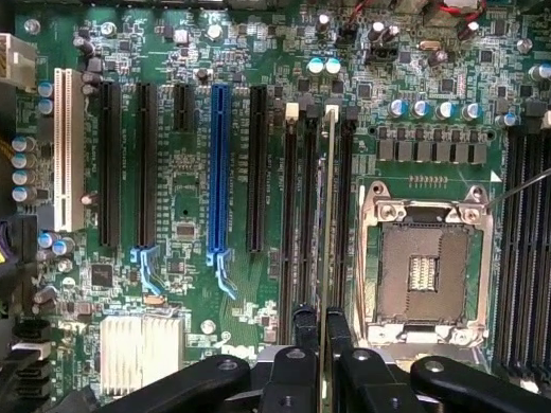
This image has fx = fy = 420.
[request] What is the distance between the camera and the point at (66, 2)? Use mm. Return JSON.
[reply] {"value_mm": 226}
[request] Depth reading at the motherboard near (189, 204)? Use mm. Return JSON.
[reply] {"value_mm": 237}
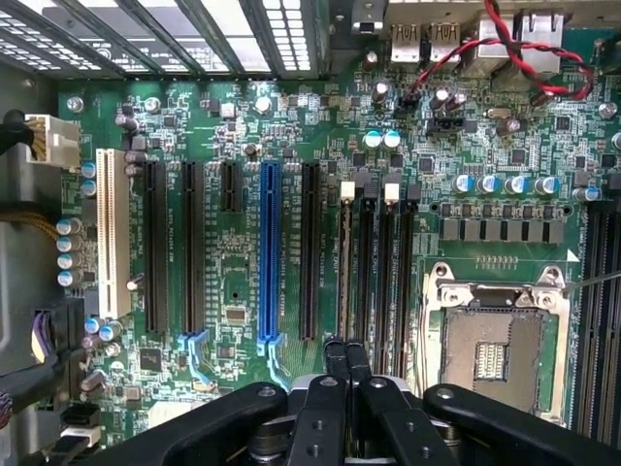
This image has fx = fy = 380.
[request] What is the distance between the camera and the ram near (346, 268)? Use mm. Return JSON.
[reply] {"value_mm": 197}
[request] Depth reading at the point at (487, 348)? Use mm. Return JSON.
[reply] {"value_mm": 199}
